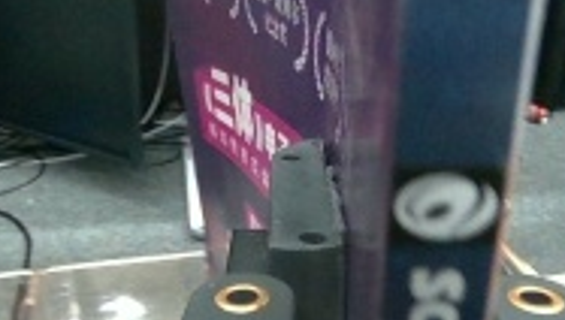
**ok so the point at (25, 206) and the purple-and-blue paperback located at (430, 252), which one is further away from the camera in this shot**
point at (25, 206)

